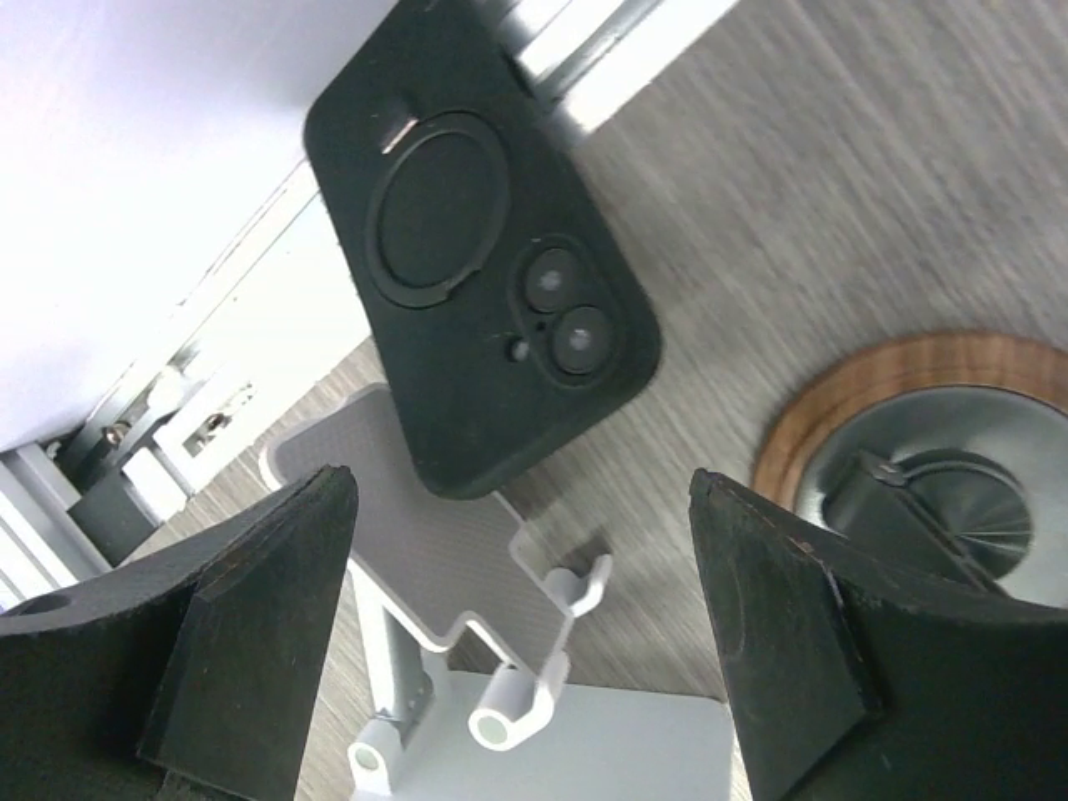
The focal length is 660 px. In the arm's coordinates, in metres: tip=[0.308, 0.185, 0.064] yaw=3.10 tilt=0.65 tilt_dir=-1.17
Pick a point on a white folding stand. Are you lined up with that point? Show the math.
White folding stand: at (451, 735)
Where the gripper would land if it went straight down: (532, 470)
Gap right in the picture ≈ -0.032 m
Gap up in the picture ≈ -0.104 m
Picture right, in the arm's axes = (cos(yaw), sin(yaw)) = (cos(3.10), sin(3.10)) = (-0.999, 0.042)
Picture up, in the arm's axes = (-sin(yaw), cos(yaw)) = (-0.042, -0.999)
Move = gap right · picture right + gap up · picture up = -0.032 · (-0.999, 0.042) + (-0.104) · (-0.042, -0.999) = (0.036, 0.103) m
New position = tip + move = (0.308, 0.185) + (0.036, 0.103) = (0.344, 0.288) m
Distance to move = √(0.036² + 0.103²) = 0.109 m
Lined up (within 0.02 m)? 0.109 ≥ 0.02, so no
